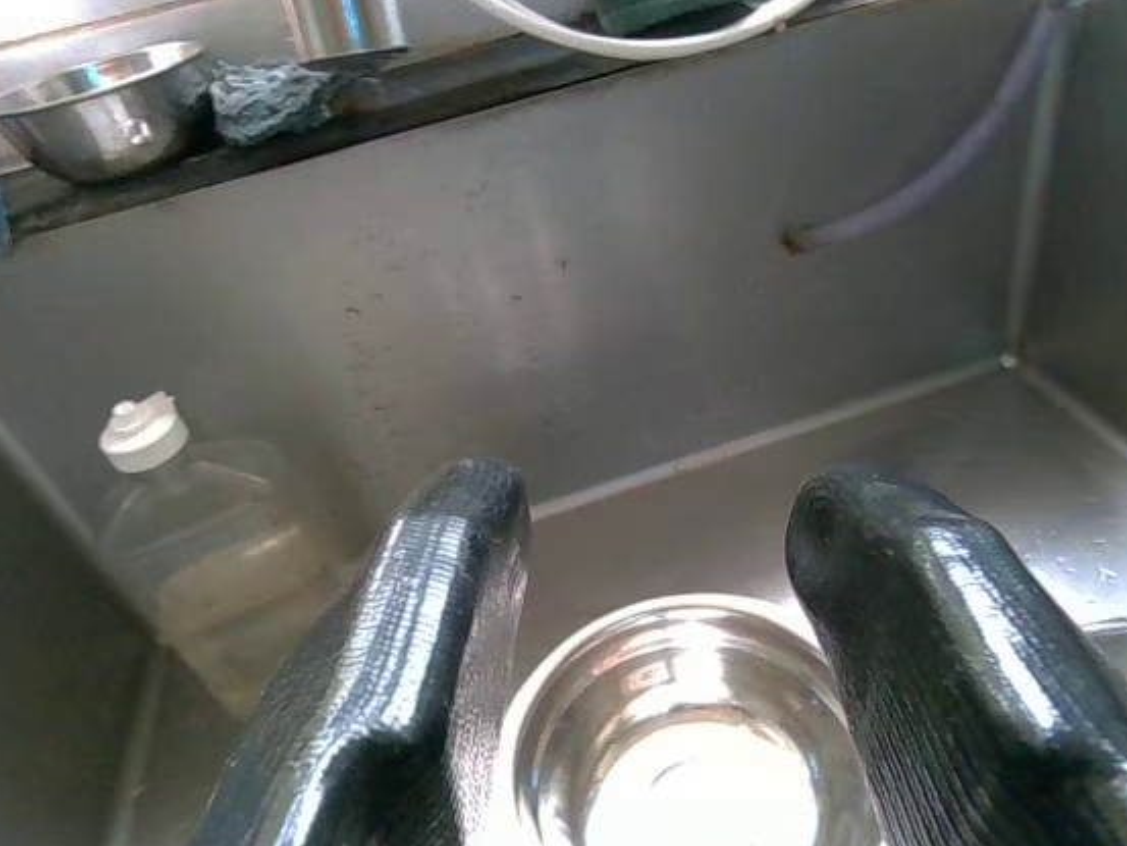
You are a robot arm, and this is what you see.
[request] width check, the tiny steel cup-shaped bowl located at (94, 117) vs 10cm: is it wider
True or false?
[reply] false
